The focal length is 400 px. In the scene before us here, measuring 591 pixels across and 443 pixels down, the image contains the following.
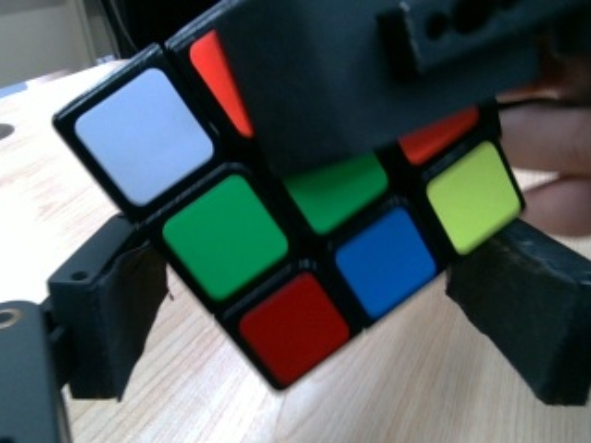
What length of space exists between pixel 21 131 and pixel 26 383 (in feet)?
1.315

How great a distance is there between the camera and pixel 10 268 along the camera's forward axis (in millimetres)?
224

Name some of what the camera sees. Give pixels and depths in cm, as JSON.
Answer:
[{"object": "cube", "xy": [292, 222], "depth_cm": 6.1}]

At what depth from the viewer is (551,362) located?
0.287ft

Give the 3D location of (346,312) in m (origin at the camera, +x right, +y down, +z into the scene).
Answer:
(0.008, 0.015, 0.066)

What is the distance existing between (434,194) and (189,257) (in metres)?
0.043

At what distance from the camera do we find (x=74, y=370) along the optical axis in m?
0.082

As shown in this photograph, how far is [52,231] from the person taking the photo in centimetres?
25.2

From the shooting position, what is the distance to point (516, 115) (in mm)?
101

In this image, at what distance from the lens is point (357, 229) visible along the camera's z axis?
0.063m

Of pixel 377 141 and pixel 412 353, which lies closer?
pixel 377 141

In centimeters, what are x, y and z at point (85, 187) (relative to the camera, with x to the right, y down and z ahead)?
(-16.0, -2.6, 29.5)

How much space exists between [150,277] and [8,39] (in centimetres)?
180.7

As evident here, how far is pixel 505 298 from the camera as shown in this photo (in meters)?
0.098

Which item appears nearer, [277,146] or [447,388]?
[277,146]

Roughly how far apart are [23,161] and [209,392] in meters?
0.280

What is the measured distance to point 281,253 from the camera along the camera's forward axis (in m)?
0.061

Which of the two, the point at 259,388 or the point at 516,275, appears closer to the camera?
the point at 516,275
